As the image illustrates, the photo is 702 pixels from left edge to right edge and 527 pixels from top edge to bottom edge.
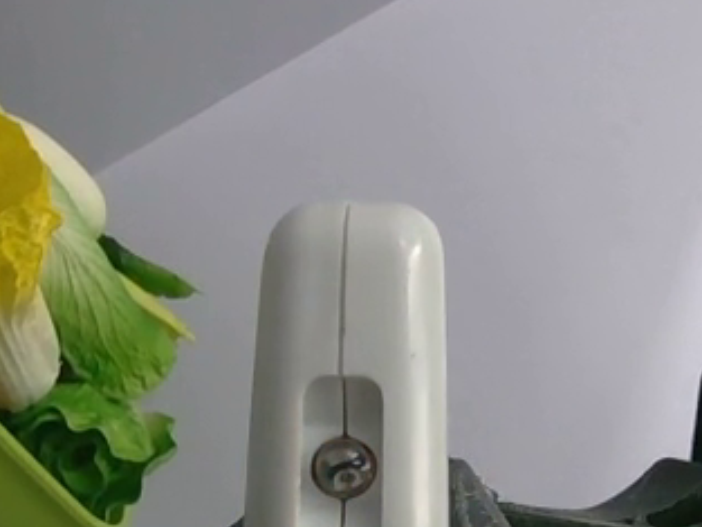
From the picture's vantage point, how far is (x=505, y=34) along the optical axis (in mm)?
1008

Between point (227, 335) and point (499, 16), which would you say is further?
point (499, 16)

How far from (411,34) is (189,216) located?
32.1cm

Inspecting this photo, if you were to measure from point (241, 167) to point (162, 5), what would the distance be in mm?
192

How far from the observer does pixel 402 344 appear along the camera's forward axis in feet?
0.245

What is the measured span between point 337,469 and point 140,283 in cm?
72.4

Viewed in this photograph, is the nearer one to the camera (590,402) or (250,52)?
(590,402)

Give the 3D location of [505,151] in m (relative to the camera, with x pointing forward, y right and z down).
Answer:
(0.963, 0.169, -0.120)

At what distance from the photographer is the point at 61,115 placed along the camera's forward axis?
36.57 inches

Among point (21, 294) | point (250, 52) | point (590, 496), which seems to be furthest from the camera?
point (250, 52)

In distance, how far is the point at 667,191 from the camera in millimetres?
933

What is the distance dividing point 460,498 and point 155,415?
597 millimetres

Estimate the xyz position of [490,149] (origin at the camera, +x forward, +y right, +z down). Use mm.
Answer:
(966, 152, -122)

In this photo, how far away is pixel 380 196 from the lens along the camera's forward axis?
962mm

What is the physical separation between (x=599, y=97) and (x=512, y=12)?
14.1 centimetres

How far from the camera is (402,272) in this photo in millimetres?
78

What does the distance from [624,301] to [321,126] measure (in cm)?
38.1

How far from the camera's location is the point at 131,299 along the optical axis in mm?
678

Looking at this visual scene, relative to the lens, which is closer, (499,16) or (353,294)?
(353,294)

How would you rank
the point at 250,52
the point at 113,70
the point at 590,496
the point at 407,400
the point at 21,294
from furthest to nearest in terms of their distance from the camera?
the point at 250,52
the point at 113,70
the point at 590,496
the point at 21,294
the point at 407,400

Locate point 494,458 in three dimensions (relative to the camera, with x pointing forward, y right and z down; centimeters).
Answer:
(85.5, 14.3, 19.5)

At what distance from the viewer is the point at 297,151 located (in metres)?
0.992

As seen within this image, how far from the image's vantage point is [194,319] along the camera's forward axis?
0.941m
